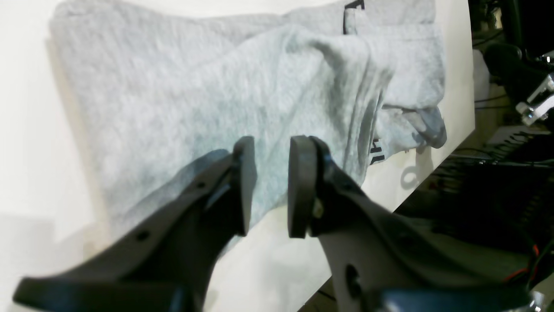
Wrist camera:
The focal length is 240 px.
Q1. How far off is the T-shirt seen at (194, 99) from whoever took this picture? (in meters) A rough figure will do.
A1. Roughly 0.17 m from the viewpoint.

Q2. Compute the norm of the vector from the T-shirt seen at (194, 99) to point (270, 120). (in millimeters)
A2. I get 66 mm.

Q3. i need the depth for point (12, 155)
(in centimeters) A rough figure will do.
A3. 13 cm, roughly.

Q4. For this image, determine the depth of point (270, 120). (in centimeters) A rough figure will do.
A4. Maybe 21 cm.

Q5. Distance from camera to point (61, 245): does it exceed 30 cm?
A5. no

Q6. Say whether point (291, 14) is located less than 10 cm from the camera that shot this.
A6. no

